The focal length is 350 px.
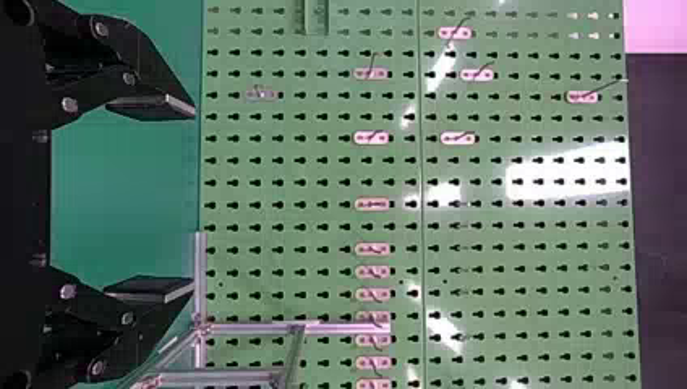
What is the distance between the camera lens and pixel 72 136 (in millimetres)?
414

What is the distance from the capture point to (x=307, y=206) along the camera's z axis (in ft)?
2.702

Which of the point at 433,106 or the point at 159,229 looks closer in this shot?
the point at 159,229

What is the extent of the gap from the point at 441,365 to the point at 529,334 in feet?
0.738

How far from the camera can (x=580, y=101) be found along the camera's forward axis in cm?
86.7

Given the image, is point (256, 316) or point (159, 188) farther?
point (256, 316)

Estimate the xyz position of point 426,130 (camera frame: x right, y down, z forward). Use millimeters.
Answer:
(205, -161, 848)

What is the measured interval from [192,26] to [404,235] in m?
0.677

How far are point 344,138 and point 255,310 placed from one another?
45.6 centimetres

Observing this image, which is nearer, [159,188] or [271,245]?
[159,188]

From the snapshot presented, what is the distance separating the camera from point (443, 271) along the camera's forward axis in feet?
2.732

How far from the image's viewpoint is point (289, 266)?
0.815 meters

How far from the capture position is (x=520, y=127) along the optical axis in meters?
0.859

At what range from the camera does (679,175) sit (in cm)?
96.2

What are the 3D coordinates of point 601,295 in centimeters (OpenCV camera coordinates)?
(63.5, 24.2, 84.8)

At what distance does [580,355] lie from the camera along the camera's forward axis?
2.745ft

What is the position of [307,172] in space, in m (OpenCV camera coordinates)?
(-0.084, -0.057, 0.829)

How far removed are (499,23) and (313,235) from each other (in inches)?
27.69

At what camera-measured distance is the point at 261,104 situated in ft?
2.727

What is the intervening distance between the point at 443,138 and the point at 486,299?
400 millimetres

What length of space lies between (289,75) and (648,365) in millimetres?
1210
